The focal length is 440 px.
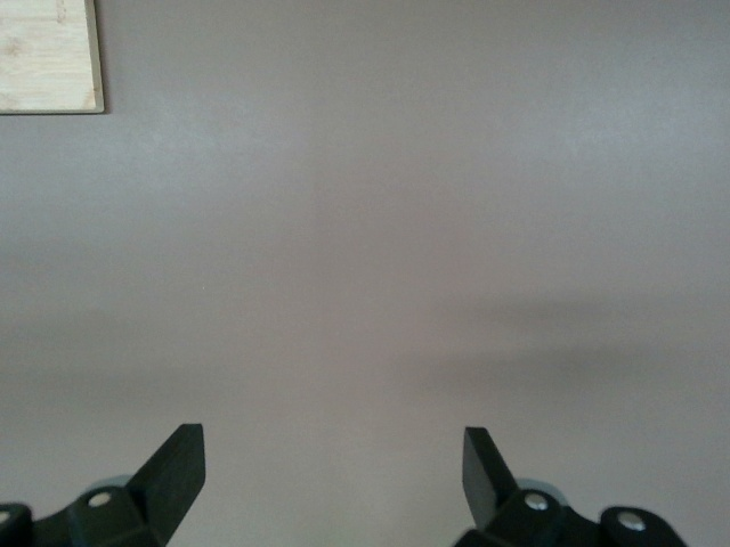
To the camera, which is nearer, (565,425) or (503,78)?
(503,78)

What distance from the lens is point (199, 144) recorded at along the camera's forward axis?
1.642 feet

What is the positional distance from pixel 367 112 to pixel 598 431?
0.488 metres

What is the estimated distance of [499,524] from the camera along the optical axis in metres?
0.097

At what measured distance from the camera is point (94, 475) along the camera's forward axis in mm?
567

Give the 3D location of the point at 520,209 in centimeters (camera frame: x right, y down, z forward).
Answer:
(17.8, -7.7, 51.4)

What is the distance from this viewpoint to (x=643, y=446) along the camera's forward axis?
1.848ft

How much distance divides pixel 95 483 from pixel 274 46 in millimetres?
588

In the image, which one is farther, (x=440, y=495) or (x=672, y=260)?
(x=440, y=495)

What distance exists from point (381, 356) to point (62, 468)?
1.443ft

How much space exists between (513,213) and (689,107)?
0.229 meters

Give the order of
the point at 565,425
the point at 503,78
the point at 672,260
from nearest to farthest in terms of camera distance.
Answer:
the point at 503,78 < the point at 672,260 < the point at 565,425

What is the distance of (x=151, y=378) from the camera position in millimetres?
546

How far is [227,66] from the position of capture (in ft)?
1.597

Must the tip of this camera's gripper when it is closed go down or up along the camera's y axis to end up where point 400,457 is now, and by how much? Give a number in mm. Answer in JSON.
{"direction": "down", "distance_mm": 174}

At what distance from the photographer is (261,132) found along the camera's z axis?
1.636ft

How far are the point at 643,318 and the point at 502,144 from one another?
0.906ft

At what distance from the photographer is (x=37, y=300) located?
1.737 ft

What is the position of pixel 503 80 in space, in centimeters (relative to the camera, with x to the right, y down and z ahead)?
(15.2, -21.8, 49.1)

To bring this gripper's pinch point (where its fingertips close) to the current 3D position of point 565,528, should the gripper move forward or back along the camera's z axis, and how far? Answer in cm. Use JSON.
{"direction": "back", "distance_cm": 6.5}

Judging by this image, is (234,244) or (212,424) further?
(212,424)

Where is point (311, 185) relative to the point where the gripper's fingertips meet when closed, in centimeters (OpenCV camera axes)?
(-5.4, -16.4, 34.5)

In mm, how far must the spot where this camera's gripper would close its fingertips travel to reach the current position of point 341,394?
397

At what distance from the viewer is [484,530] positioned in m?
0.093

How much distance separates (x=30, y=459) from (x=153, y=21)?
22.05 inches

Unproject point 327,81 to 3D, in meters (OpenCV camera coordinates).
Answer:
(-0.045, -0.216, 0.490)

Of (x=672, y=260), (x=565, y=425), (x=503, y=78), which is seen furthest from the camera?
(x=565, y=425)
